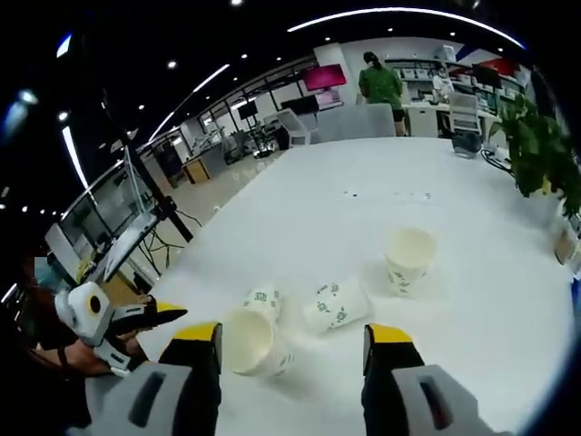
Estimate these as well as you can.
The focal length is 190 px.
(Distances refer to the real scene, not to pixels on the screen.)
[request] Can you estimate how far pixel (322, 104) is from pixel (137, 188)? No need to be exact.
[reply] About 9 ft apart.
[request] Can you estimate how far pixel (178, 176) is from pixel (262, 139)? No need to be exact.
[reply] About 10 ft apart.
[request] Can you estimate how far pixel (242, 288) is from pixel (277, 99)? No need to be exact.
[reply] About 19 ft apart.
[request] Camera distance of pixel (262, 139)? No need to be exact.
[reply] 15 ft.
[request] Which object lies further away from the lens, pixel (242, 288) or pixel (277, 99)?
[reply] That would be pixel (277, 99).
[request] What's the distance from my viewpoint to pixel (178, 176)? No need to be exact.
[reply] 17 ft.
